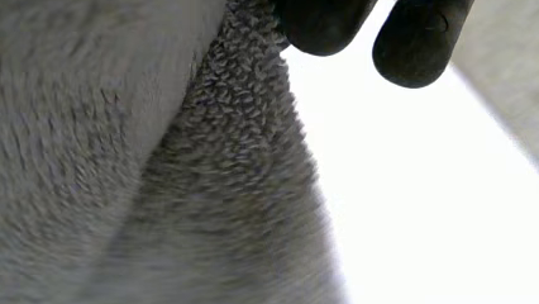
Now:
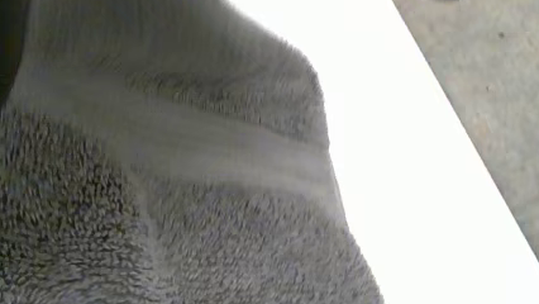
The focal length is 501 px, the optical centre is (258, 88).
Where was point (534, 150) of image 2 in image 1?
out of view
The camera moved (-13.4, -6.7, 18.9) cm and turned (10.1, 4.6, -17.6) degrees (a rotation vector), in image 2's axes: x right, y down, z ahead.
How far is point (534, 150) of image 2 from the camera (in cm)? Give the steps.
Same point in image 1: out of view, so can't triangulate
Estimated depth ≈ 59.0 cm
